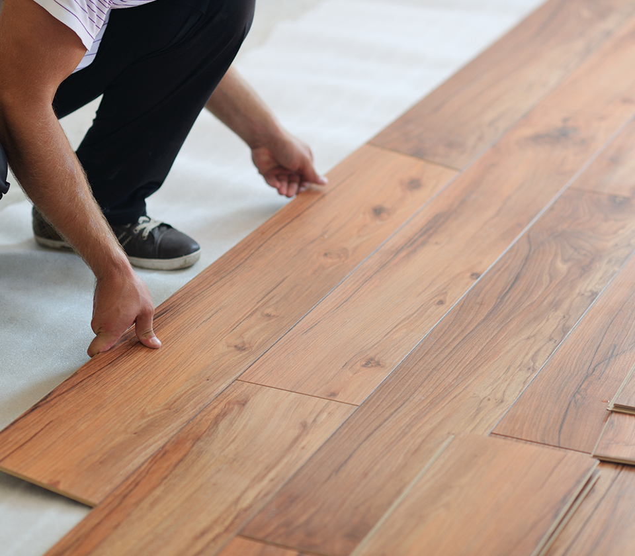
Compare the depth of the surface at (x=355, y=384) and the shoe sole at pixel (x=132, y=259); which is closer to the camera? the surface at (x=355, y=384)
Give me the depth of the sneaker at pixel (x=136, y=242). approx. 201 cm
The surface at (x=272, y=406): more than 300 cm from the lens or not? no
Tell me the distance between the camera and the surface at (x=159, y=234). approx. 202 cm
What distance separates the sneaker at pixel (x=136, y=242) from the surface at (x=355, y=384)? approx. 51 cm
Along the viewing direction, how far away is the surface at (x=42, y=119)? approx. 166 cm
